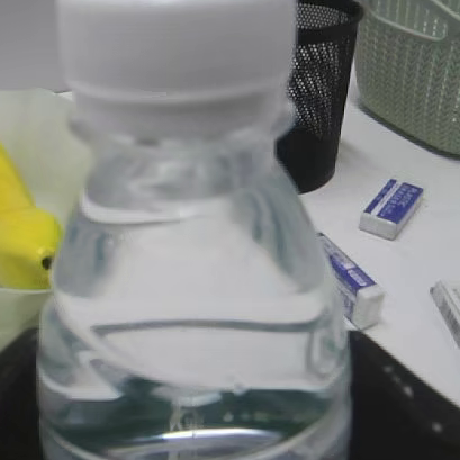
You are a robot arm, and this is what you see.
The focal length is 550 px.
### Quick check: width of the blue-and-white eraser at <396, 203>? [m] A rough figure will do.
0.02 meters.

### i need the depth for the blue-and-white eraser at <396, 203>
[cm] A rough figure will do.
31 centimeters.

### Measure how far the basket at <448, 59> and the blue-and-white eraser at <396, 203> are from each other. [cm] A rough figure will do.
10 centimeters.

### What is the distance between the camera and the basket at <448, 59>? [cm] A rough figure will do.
33 centimeters.

